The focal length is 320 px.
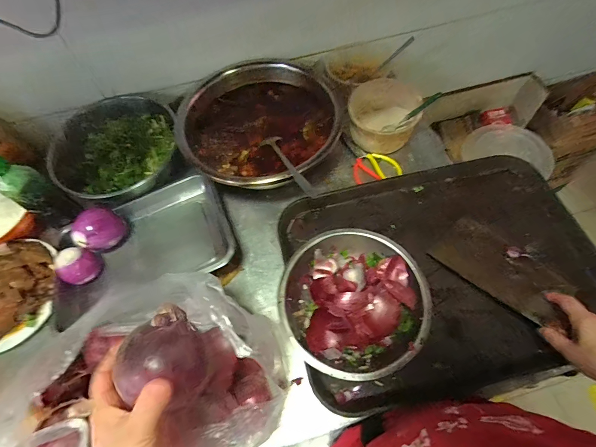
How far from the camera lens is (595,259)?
21.64 inches

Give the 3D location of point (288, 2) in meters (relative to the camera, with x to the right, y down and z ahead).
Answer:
(-0.024, -0.545, 0.797)

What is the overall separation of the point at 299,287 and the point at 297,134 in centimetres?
32.0

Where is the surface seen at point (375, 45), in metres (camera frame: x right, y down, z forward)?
(0.185, -0.422, 0.764)

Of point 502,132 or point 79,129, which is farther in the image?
point 502,132

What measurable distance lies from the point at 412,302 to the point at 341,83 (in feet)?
1.600

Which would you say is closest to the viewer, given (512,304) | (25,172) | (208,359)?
(208,359)

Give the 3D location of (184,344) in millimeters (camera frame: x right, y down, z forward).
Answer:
(-114, 121, 324)

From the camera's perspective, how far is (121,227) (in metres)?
0.669

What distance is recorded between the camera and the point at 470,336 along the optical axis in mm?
562

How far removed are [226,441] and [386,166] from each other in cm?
58.5

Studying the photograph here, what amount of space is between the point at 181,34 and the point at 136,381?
891 millimetres

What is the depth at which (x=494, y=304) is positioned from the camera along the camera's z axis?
0.547 meters

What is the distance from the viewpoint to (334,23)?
784 millimetres

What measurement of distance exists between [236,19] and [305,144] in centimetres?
44.7

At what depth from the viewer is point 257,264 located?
24.95 inches

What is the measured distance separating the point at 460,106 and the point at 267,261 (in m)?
0.851

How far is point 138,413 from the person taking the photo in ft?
0.913

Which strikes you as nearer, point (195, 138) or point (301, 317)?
point (301, 317)

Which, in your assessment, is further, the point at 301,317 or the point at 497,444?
the point at 301,317

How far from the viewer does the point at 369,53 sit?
2.555ft

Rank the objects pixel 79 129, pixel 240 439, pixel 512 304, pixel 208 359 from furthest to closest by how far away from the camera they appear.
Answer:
pixel 79 129, pixel 512 304, pixel 208 359, pixel 240 439

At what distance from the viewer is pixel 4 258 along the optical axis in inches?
24.57
